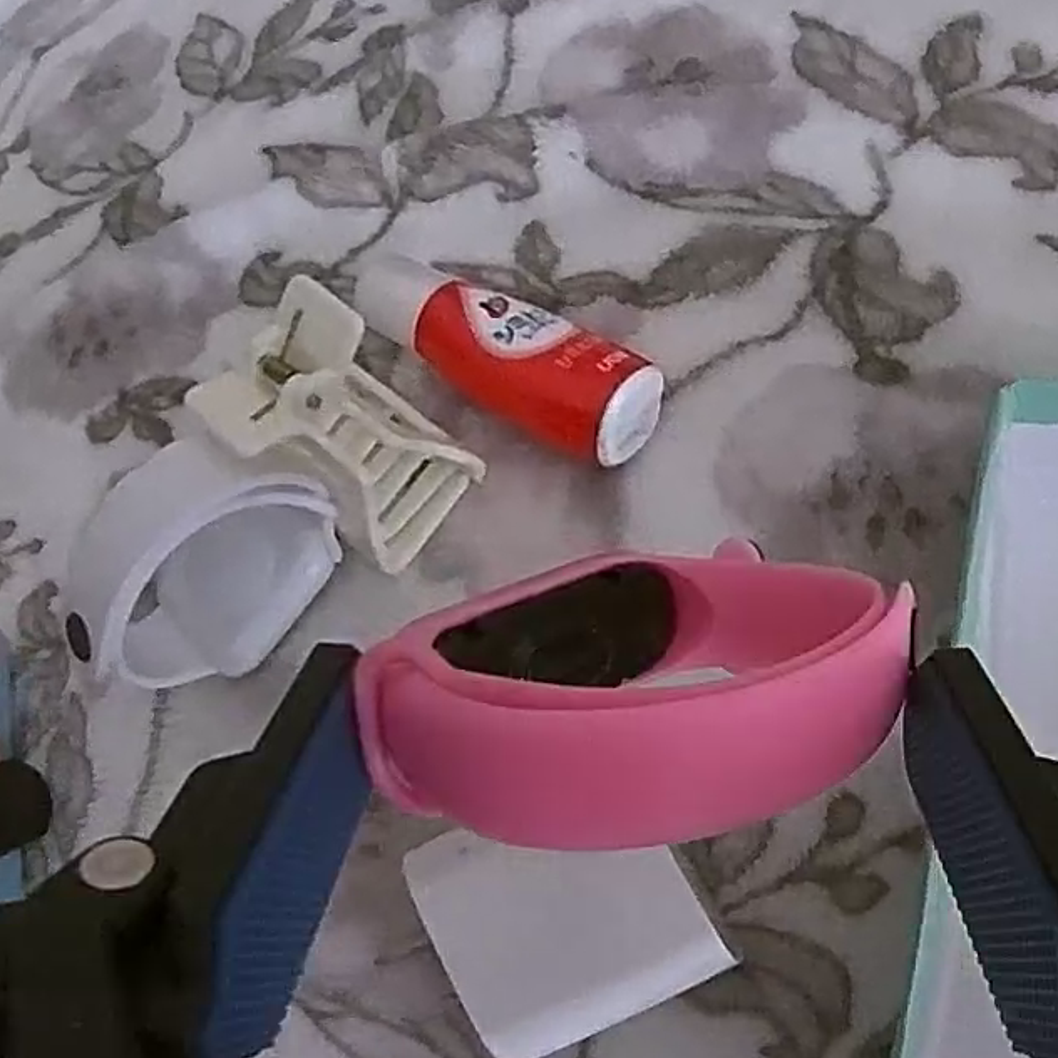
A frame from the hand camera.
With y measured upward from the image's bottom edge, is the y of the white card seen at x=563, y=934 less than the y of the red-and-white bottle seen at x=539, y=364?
Yes.

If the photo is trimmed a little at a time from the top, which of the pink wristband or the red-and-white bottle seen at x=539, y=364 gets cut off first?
The red-and-white bottle.

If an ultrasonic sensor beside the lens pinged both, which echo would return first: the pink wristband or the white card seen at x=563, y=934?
The pink wristband.

